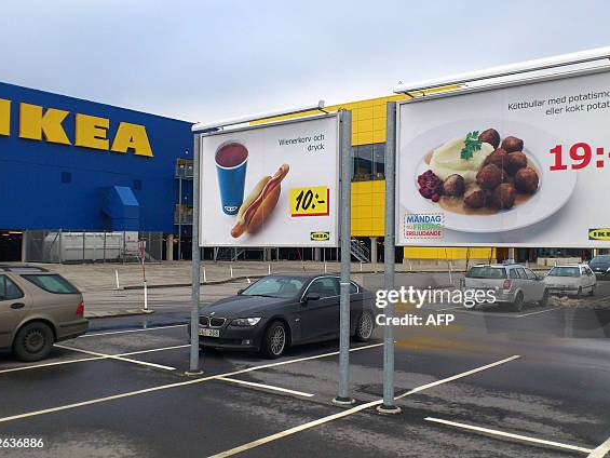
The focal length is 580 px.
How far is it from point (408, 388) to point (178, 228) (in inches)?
1982

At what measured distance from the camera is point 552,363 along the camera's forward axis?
982 centimetres

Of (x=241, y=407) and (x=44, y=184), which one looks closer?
(x=241, y=407)

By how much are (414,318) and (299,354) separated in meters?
6.68

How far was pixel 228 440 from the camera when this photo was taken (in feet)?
18.2

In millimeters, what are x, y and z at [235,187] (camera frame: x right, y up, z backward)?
(-1045, 629, -8716)

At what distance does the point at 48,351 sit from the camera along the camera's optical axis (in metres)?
9.59

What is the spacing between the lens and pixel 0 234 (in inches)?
1869

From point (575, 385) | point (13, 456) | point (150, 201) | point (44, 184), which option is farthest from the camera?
point (150, 201)

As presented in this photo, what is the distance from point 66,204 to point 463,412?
149ft

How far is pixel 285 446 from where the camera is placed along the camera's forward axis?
5.37m

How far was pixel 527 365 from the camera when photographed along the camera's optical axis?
31.4 feet

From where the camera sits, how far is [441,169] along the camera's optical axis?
660 centimetres

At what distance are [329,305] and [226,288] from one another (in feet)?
56.6

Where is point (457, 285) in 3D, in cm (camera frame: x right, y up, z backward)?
(793, -295, -3005)

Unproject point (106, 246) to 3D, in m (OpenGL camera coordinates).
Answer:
(-14.95, -1.34, -43.33)

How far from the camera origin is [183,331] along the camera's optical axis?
13.1 metres

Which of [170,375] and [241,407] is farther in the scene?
[170,375]

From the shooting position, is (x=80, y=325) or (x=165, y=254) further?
(x=165, y=254)

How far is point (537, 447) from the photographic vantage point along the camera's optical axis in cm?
546

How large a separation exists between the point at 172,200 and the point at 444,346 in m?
46.8

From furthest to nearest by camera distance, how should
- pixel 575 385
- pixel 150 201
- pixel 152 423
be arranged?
pixel 150 201 → pixel 575 385 → pixel 152 423

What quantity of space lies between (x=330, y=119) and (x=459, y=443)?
4.13 m
